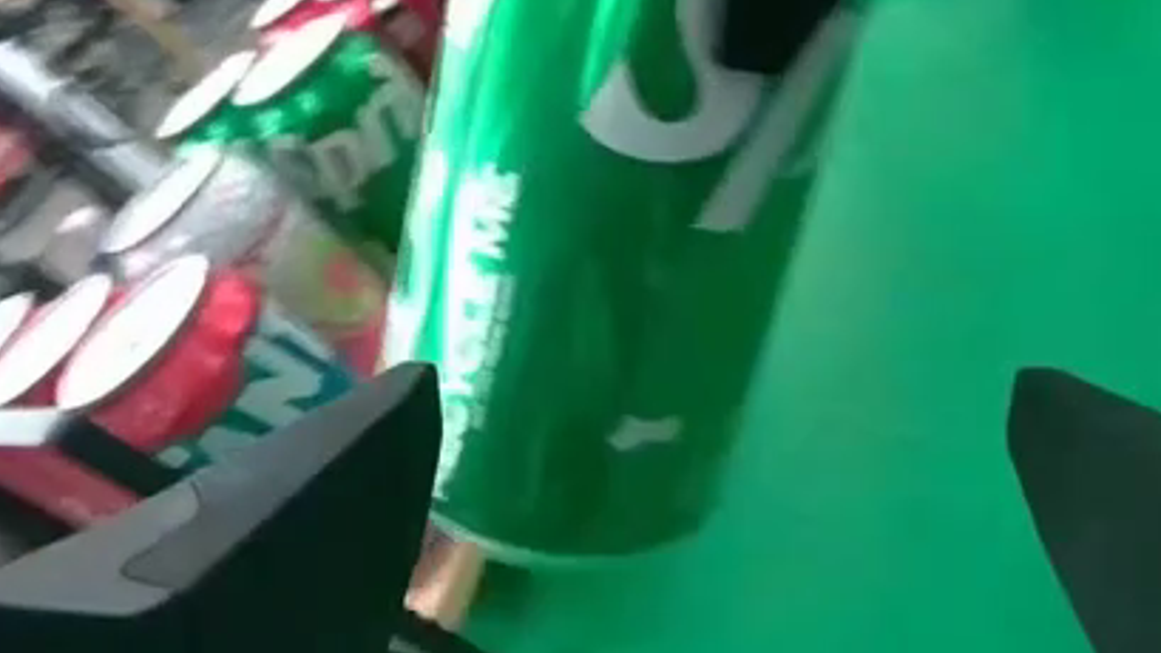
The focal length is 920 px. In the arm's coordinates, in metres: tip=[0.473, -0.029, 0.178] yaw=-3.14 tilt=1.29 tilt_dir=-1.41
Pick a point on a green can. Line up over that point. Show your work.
Green can: pixel (577, 151)
Spot straight below the gripper: below the picture
Offset right in the picture ≈ -0.010 m
Offset up in the picture ≈ 0.033 m
Picture right, in the arm's axes = (cos(yaw), sin(yaw)) = (cos(-3.14), sin(-3.14)) = (-1.000, -0.002)
Picture up, in the arm's axes = (-sin(yaw), cos(yaw)) = (0.002, -1.000)
Move = offset right * picture right + offset up * picture up = -0.010 * (-1.000, -0.002) + 0.033 * (0.002, -1.000) = (0.010, -0.033) m
Goal = tip + move = (0.473, -0.029) + (0.010, -0.033) = (0.483, -0.062) m
Length of the move = sqrt(0.010^2 + (-0.033)^2) = 0.034 m
Lined up before the move (within 0.02 m)? 0.034 >= 0.02, so no
